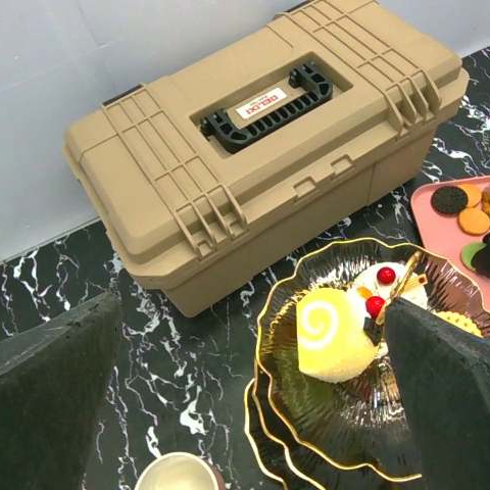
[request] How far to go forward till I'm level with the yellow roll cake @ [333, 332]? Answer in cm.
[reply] around 6 cm
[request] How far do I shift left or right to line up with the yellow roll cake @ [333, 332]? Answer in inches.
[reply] 2 in to the right
